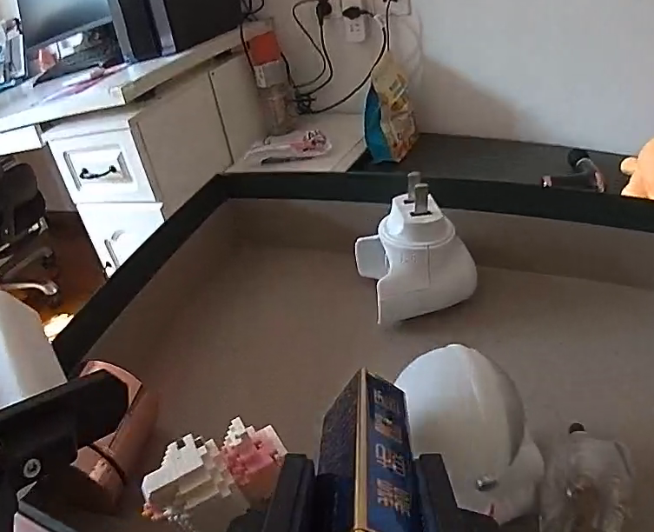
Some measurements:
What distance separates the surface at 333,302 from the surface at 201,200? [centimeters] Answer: I get 10.5 cm.
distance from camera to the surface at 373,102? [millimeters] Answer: Roughly 1117 mm.
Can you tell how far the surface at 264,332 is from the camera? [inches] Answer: Roughly 11.2 in from the viewpoint.
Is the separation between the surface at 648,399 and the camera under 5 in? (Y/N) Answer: N
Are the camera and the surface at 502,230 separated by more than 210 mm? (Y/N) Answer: Y
